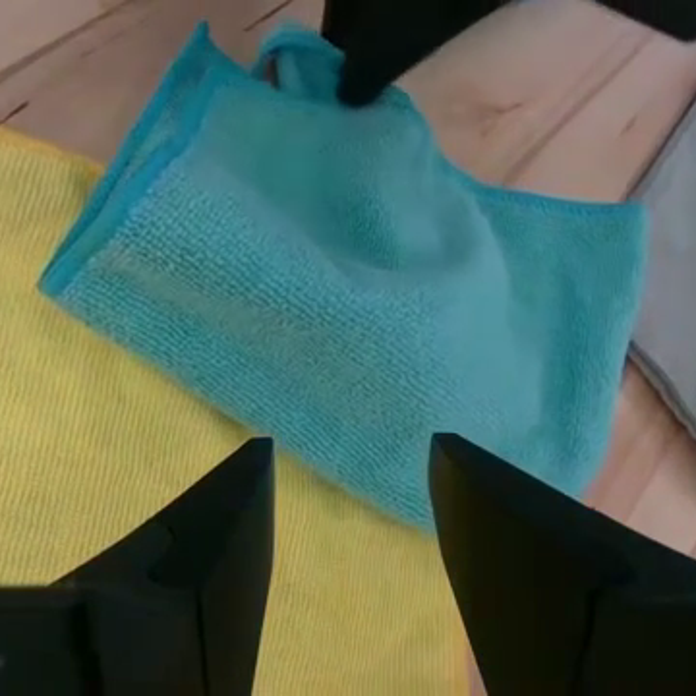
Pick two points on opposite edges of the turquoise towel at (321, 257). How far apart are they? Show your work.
Physical size ≈ 20.4 cm
Endpoints: (122, 151), (612, 412)
Size in the image = sqrt((612 - 122)^2 + (412 - 151)^2) = 555 px
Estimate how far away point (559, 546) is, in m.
0.07
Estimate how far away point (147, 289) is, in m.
0.18
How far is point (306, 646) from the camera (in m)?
0.22
